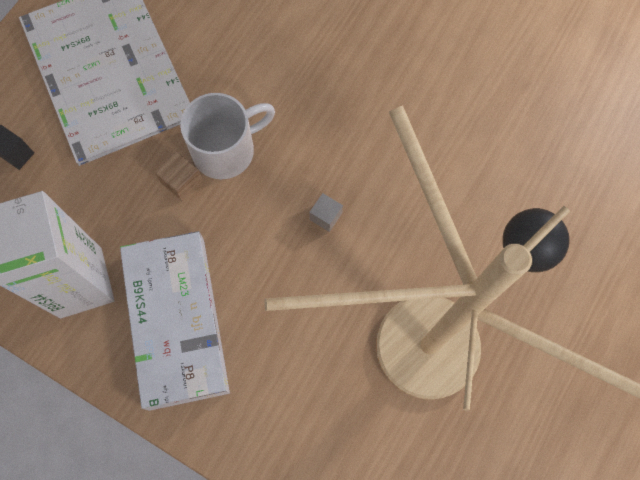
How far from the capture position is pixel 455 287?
1.744 ft

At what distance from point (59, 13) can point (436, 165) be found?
1.776ft

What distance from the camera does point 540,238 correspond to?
1.857ft

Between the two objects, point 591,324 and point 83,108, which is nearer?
point 591,324

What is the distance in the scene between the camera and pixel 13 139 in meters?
0.855

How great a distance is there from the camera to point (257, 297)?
2.762 ft

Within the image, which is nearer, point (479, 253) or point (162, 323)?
point (162, 323)

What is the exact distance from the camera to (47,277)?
0.694 metres

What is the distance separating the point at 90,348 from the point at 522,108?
61.6cm

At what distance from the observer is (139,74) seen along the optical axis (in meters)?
0.919

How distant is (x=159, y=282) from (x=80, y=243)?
99mm

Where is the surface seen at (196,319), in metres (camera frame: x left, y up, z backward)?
(0.139, -0.089, -0.794)

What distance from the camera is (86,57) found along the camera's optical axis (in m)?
0.926

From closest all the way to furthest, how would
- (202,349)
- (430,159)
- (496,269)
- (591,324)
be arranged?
1. (496,269)
2. (202,349)
3. (591,324)
4. (430,159)

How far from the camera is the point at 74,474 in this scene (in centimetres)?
156.9

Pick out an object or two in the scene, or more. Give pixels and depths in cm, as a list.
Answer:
- cube [179, 176]: 84.7 cm

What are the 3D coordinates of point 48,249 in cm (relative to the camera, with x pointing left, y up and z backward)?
(25.2, -0.9, -65.5)

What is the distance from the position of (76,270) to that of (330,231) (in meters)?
0.306
